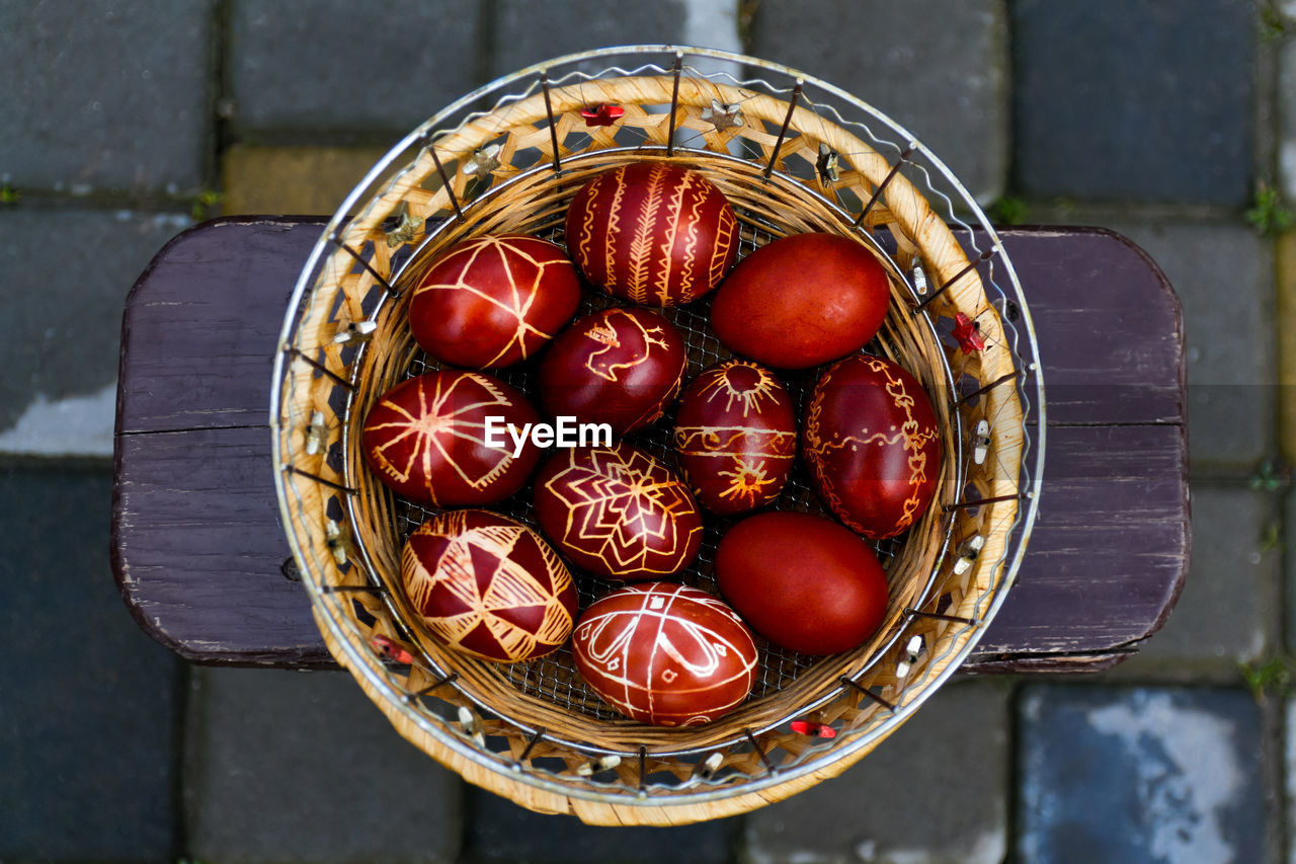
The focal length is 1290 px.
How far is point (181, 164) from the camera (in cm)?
56.7
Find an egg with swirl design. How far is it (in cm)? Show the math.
Position in the image: (873, 445)
Edges: (856, 355), (888, 536)
Size in pixels = sqrt((888 - 856)^2 + (536 - 355)^2) = 184 px
Real size: about 5.8 cm
Depth = focal length * real size / size in pixels = 1290 * 5.8 / 184 = 40.7 cm
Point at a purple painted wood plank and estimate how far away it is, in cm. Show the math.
Position in the image: (237, 536)
Edges: (120, 451), (1179, 458)
Size in pixels = sqrt((1179 - 120)^2 + (458 - 451)^2) = 1059 px
Real size: about 36.3 cm
Depth = focal length * real size / size in pixels = 1290 * 36.3 / 1059 = 44.2 cm
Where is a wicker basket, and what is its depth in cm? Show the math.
Position in the image: (770, 197)
Edges: (498, 786), (809, 79)
Size in pixels = sqrt((809 - 498)^2 + (786 - 79)^2) = 772 px
Real size: about 24.3 cm
Depth = focal length * real size / size in pixels = 1290 * 24.3 / 772 = 40.6 cm
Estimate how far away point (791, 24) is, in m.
0.575
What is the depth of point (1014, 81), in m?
0.577
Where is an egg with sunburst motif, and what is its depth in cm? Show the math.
Position in the image: (449, 439)
Edges: (360, 435), (538, 449)
Size in pixels = sqrt((538 - 360)^2 + (449 - 435)^2) = 179 px
Real size: about 5.5 cm
Depth = focal length * real size / size in pixels = 1290 * 5.5 / 179 = 39.6 cm
